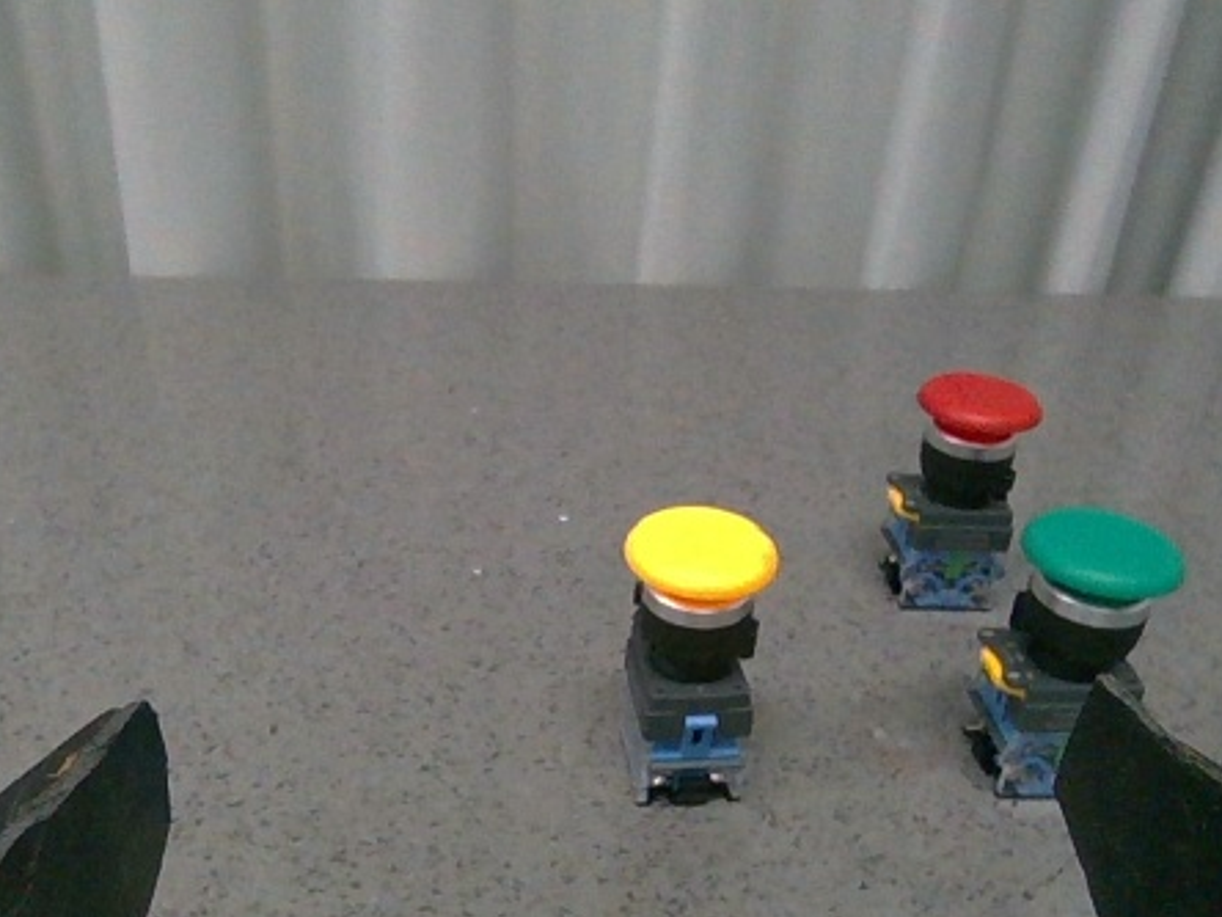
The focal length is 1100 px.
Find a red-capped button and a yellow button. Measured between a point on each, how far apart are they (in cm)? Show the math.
Red-capped button: at (983, 411), depth ≈ 34.8 cm
Yellow button: at (692, 552), depth ≈ 27.4 cm
Gap in the image plane ≈ 11.4 cm
Depth gap = 34.8 - 27.4 = 7.4 cm
Distance = sqrt(gap in the image plane^2 + depth gap^2) = sqrt(11.4^2 + 7.4^2) = 13.6 cm
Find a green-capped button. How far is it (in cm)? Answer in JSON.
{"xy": [1094, 552], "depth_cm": 27.1}
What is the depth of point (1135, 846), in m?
0.090
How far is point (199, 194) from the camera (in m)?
0.665
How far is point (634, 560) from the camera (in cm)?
27.4
